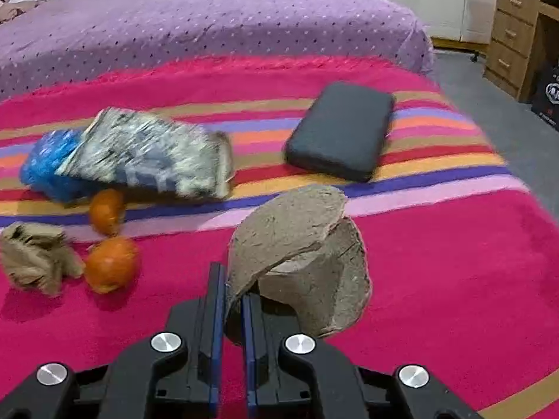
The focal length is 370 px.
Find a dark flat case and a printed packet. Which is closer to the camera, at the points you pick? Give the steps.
Dark flat case: pixel (341, 138), depth ≈ 30.7 cm
Printed packet: pixel (148, 158), depth ≈ 26.5 cm
Depths: 26.5 < 30.7
Closer to the camera: printed packet
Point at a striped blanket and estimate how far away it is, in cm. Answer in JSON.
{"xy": [439, 280], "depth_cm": 19.9}
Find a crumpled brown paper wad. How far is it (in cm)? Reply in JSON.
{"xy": [37, 260], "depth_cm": 19.7}
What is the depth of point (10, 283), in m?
0.215
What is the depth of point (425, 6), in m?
2.097
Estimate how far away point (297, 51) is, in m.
0.955
